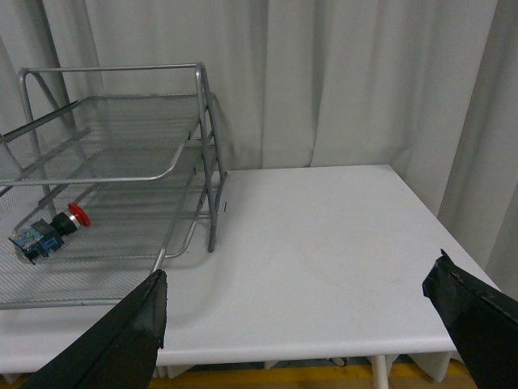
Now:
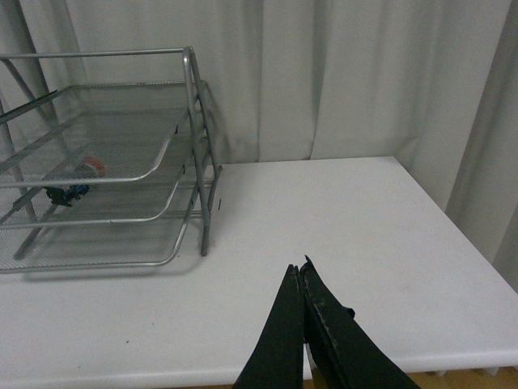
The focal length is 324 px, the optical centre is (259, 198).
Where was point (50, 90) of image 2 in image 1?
[71, 100]
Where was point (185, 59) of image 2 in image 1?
[197, 73]
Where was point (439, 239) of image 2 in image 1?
[429, 238]
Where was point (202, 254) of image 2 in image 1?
[209, 250]
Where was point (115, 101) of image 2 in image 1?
[130, 111]
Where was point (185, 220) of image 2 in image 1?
[195, 219]
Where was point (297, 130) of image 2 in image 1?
[298, 138]
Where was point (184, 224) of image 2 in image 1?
[194, 221]
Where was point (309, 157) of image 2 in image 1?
[309, 165]
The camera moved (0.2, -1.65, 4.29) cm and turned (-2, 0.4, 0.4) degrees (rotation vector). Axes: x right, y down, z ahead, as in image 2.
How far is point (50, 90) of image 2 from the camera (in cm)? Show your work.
Match in image 1: (71, 100)
Lens distortion: small
With the camera's turn undone = (71, 100) rotated by (2, -0.4, -0.4) degrees = (65, 88)
Parallax in x = 65 - 50 = 15 px
Pixels from centre = 65 - 259 = -194 px
Depth = (focal length * move right - pixels from centre * move ahead) / parallax = (324 * 0.2 - (-194) * 4.29) / 15 = (64.8 - (-832.26)) / 15 = 897.06 / 15 = 59.8 cm
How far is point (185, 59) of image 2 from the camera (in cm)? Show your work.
Match in image 1: (197, 73)
Lens distortion: small
With the camera's turn undone = (197, 73) rotated by (2, -0.4, -0.4) degrees = (193, 60)
Parallax in x = 193 - 185 = 8 px, too small to triangulate
Depth ~ 40.4 cm
